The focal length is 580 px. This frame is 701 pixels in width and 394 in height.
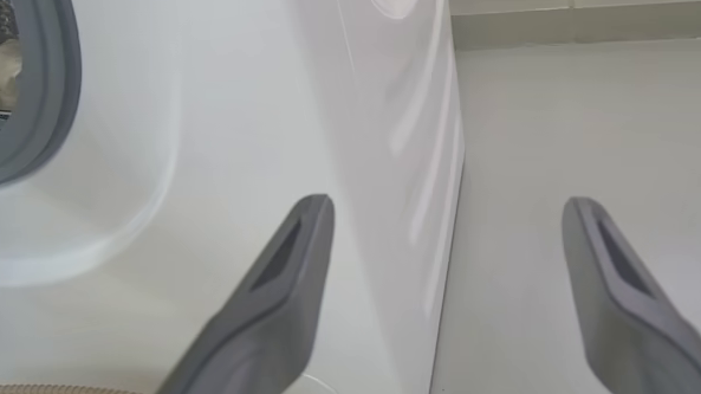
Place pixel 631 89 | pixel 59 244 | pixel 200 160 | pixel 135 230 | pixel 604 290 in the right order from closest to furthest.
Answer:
pixel 604 290, pixel 200 160, pixel 135 230, pixel 59 244, pixel 631 89

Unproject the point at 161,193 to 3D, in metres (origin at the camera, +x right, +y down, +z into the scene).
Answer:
(-0.116, -0.003, 0.373)

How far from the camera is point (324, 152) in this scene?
0.317 m

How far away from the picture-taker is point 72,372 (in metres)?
0.550

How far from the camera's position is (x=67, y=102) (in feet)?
1.200

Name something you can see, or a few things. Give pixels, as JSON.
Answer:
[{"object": "grey rubber ring", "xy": [31, 50]}]

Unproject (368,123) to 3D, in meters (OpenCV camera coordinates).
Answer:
(0.010, -0.047, 0.371)

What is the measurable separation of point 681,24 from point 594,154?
38.4 centimetres

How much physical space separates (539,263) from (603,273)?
0.605 m

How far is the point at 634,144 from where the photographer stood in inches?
30.83

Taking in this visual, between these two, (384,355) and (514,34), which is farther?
(514,34)

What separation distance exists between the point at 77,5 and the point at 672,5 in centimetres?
97.0

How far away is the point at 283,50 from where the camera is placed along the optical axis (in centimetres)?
28.2

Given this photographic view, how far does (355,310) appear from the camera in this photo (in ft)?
1.323

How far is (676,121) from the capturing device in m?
0.805

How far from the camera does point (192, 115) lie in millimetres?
323

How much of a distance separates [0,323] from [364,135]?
365 millimetres

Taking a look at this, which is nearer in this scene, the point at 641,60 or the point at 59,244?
the point at 59,244
